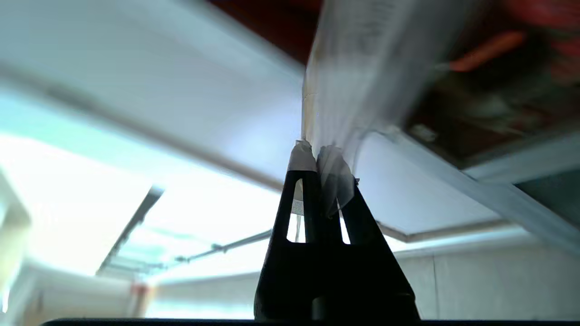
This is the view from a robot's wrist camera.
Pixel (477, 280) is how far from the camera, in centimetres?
123.6 cm
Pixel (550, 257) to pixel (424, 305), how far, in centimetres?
55.8 cm
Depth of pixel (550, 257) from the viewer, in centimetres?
106.1 cm
